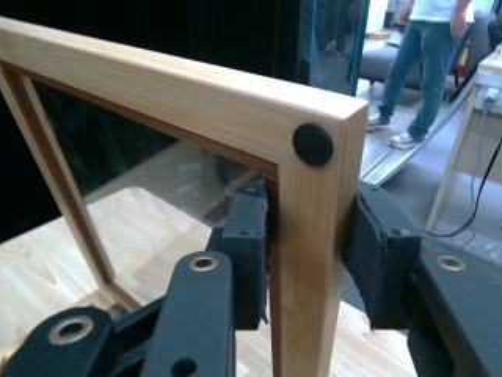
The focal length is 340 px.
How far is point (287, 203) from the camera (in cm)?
9.1
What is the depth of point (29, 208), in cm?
103.6
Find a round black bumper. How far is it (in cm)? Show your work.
Location: (312, 145)
Opposite edges: (296, 128), (328, 161)
Apparent span = √((328 − 296)² + (161 − 128)²) = 46 px
Real span ≈ 1.0 cm
Depth = focal length × real span / apparent span = 340 × 1.0 / 46 = 7.4 cm
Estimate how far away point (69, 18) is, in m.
0.972
